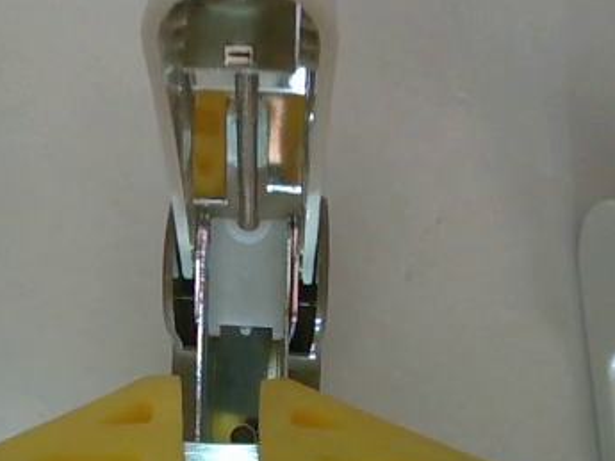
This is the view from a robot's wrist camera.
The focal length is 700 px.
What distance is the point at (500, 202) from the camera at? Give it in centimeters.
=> Its depth is about 14.1 centimeters.
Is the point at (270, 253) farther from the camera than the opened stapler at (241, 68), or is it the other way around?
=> I think the point at (270, 253).
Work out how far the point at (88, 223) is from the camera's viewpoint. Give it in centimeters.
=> Maybe 13.7 centimeters.
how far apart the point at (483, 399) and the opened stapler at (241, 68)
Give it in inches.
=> ~3.4 inches
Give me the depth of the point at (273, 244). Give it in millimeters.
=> I'd estimate 119 millimeters.
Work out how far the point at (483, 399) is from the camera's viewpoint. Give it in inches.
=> 5.5 inches from the camera.
